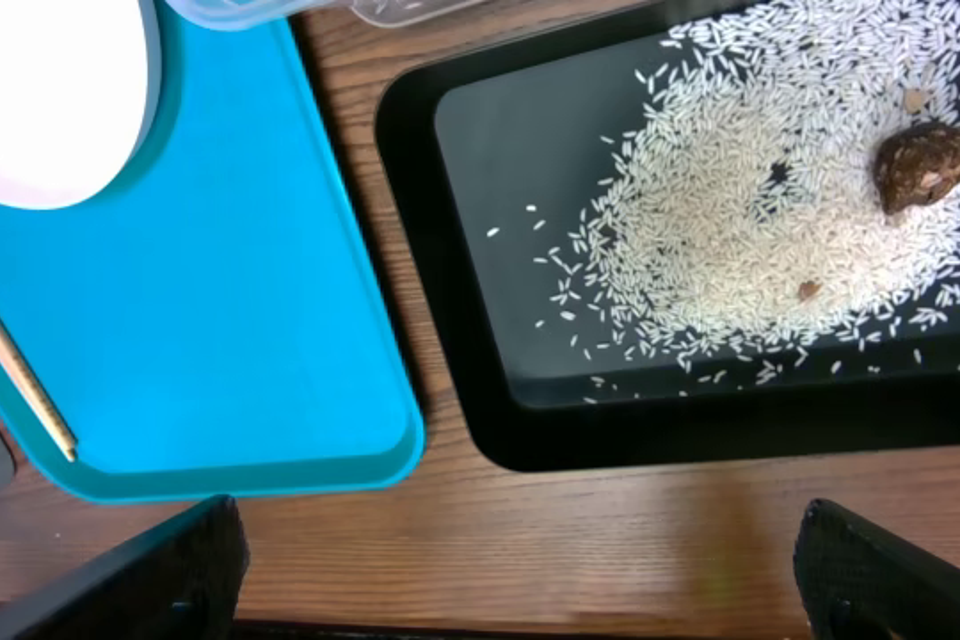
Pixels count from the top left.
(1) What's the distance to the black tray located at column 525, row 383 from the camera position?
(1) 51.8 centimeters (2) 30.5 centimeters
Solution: (2)
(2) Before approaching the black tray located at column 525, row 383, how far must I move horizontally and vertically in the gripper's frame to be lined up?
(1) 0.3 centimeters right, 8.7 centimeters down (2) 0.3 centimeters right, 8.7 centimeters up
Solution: (1)
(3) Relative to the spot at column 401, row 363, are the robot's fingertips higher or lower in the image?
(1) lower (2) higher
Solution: (1)
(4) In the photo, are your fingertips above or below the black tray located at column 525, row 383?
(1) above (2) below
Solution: (2)
